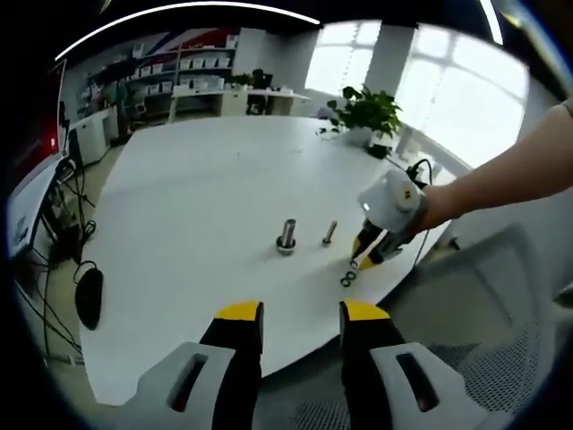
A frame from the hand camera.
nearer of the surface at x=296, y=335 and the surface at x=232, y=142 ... surface at x=296, y=335
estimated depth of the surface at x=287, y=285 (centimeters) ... 29.4
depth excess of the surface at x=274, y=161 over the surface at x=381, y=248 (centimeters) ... 32.1
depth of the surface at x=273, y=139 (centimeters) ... 77.0
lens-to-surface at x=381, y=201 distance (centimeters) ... 21.2
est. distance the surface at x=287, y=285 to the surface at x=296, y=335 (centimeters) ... 8.5
